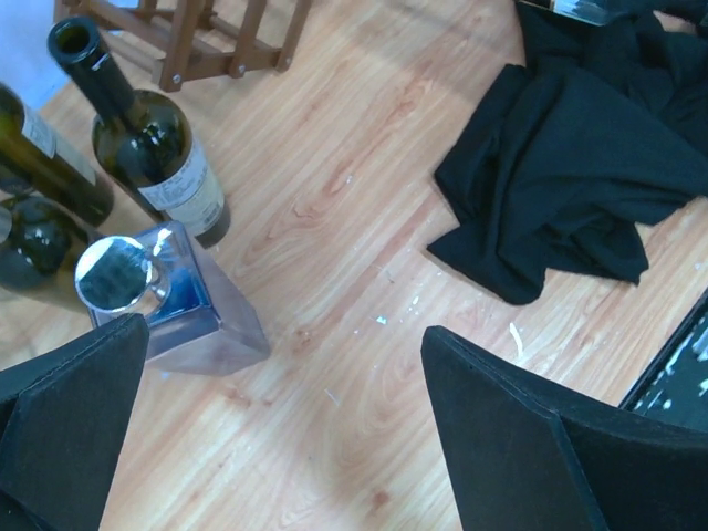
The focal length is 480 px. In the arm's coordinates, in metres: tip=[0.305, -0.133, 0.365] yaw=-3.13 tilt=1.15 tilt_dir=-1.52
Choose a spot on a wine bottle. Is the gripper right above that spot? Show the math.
Wine bottle: pixel (27, 237)
Where the gripper would land: (319, 382)
Error right in the image ≈ -0.189 m
Error up in the image ≈ 0.083 m
Image right, in the arm's axes = (cos(yaw), sin(yaw)) = (cos(-3.13), sin(-3.13)) = (-1.000, -0.012)
Image up, in the arm's axes = (-sin(yaw), cos(yaw)) = (0.012, -1.000)
Move = error right × image right + error up × image up = -0.189 × (-1.000, -0.012) + 0.083 × (0.012, -1.000) = (0.190, -0.081) m
Target = tip + move = (0.305, -0.133) + (0.190, -0.081) = (0.495, -0.214) m
Length of the move = √(0.190² + (-0.081)²) = 0.207 m
Lined up (within 0.02 m)? 0.207 ≥ 0.02, so no
